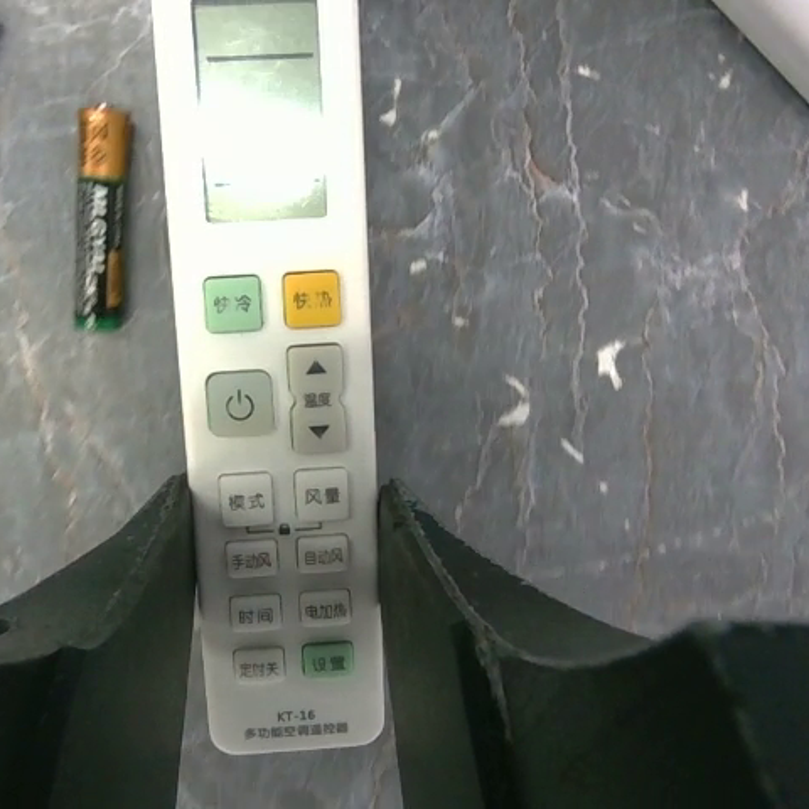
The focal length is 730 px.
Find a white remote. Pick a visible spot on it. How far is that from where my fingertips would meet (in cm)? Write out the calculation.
Where the fingertips would meet: at (288, 489), depth ≈ 15.0 cm
White remote: at (257, 59), depth ≈ 12.5 cm
Ahead = object depth − fingertip depth = 12.5 − 15.0 = -2.5 cm
Right of the fingertips ≈ -0.5 cm
Down from the fingertips ≈ -7.6 cm
Total distance = √(ahead² + right² + down²) = √((-2.5)² + (-0.5)² + (-7.6)²) = 8.0 cm
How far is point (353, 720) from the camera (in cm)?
14.4
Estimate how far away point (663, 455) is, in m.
0.177
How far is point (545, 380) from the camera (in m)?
0.169
